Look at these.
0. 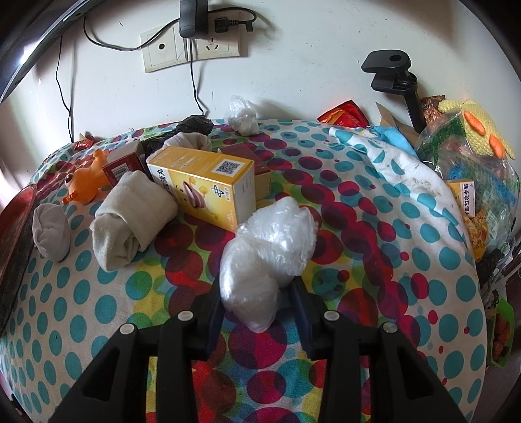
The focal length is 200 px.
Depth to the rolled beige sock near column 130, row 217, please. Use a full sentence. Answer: The camera depth at the rolled beige sock near column 130, row 217 is 12.0 centimetres.
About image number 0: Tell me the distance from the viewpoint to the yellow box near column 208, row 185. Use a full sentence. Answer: The distance between the lens and the yellow box near column 208, row 185 is 12.7 centimetres.
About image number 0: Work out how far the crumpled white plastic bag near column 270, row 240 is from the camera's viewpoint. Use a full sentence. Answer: Relative to the camera, the crumpled white plastic bag near column 270, row 240 sits at a depth of 10.4 centimetres.
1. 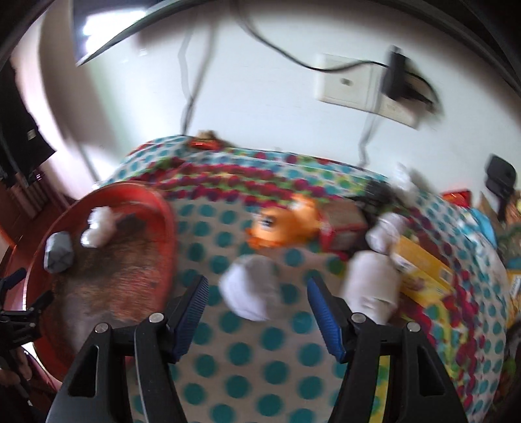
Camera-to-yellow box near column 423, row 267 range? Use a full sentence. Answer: The yellow box near column 423, row 267 is at a depth of 14.9 centimetres.
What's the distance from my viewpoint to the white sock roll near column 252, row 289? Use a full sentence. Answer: The distance between the camera and the white sock roll near column 252, row 289 comes out to 15.4 centimetres.
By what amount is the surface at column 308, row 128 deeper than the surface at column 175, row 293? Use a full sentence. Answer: How much farther the surface at column 308, row 128 is than the surface at column 175, row 293 from the camera: 11.8 centimetres.
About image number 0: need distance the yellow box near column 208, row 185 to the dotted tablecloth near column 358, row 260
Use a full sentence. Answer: Between the yellow box near column 208, row 185 and the dotted tablecloth near column 358, row 260, the distance is 12.1 centimetres.
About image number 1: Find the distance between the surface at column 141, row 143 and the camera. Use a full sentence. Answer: The camera depth at the surface at column 141, row 143 is 47.8 centimetres.
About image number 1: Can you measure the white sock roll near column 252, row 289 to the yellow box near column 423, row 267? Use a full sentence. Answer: The estimated distance from the yellow box near column 423, row 267 to the white sock roll near column 252, row 289 is 17.5 centimetres.
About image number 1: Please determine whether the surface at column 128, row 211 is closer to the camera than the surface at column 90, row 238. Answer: No.
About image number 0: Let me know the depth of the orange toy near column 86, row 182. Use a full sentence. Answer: The distance between the lens and the orange toy near column 86, row 182 is 16.9 centimetres.
